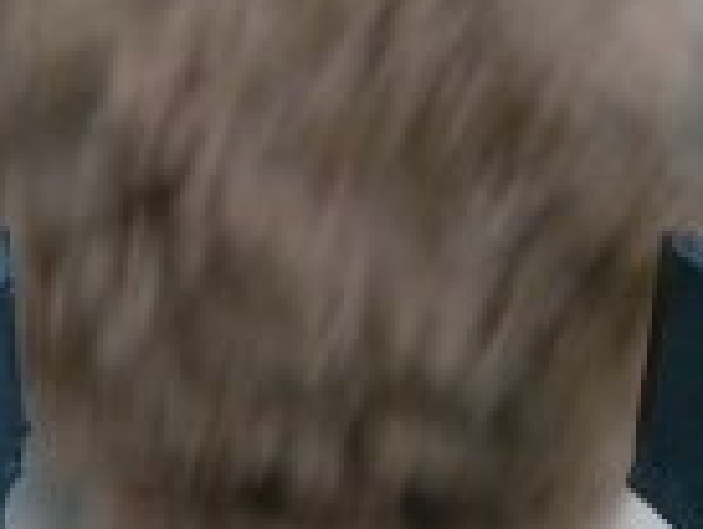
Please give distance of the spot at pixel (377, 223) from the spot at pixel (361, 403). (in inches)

Best guess: 0.7 in.

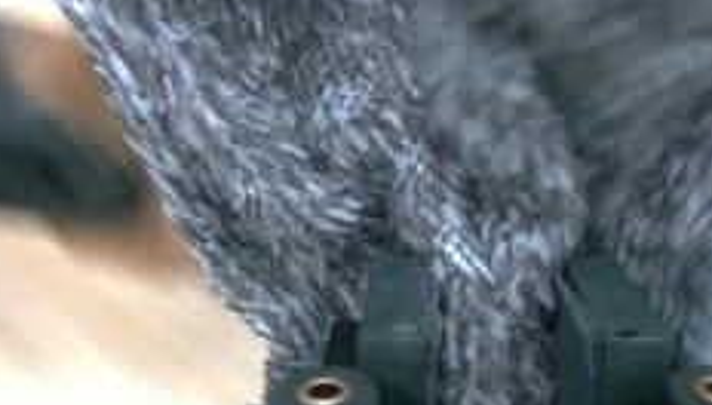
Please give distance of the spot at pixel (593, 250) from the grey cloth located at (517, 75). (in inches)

Best guess: 1.1 in.

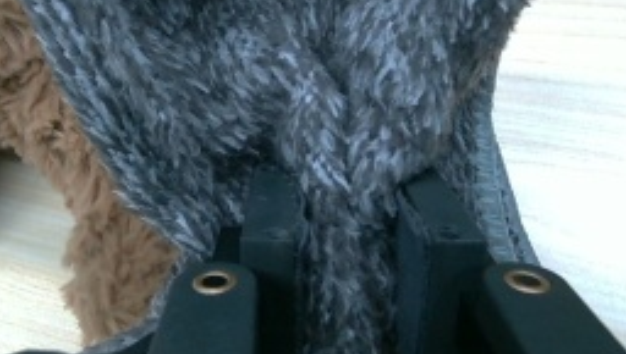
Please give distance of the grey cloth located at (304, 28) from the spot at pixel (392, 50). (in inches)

Best guess: 0.7 in.

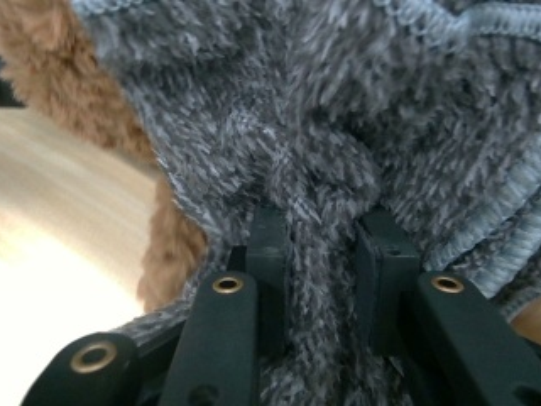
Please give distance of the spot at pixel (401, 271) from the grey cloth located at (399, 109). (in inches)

Best guess: 1.5 in.

